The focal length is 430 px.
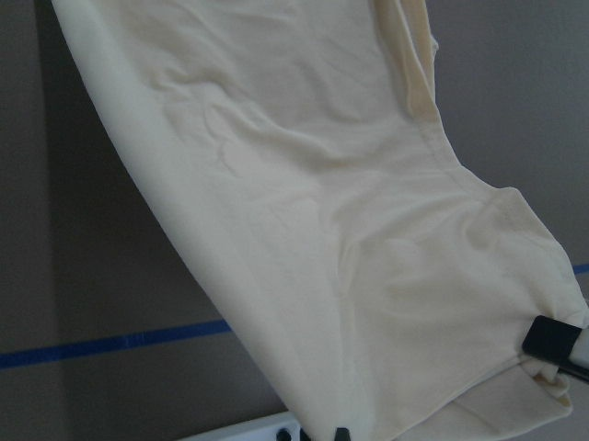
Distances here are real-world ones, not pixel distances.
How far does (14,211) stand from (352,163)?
0.242 meters

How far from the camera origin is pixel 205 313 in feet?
1.062

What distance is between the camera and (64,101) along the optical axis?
11.02 inches

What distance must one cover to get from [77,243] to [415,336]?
0.786 ft

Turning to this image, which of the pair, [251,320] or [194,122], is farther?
[194,122]

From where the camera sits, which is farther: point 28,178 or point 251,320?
point 28,178

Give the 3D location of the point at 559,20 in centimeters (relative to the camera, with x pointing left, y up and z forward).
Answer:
(-27.6, 21.2, 44.5)

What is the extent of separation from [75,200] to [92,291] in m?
0.063

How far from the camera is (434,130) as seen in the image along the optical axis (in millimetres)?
382

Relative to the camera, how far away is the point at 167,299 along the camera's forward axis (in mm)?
313

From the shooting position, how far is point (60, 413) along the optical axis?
0.284 meters

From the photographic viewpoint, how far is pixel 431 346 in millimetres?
296

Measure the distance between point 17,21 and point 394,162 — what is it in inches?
11.25

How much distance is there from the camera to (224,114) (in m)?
0.307

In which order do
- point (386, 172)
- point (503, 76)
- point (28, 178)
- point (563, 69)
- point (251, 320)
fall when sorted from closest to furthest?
point (251, 320)
point (28, 178)
point (386, 172)
point (503, 76)
point (563, 69)

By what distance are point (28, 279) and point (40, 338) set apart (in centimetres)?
4.0

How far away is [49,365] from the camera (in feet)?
0.924

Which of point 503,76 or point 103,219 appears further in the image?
point 503,76

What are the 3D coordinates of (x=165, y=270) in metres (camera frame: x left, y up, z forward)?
(0.094, -0.035, 0.312)

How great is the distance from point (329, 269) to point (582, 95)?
1.239ft

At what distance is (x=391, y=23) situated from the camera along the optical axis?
1.192 feet

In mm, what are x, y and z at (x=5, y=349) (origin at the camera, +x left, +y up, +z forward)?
(186, -82, 274)

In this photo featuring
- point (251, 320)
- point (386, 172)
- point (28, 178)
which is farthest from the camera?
point (386, 172)
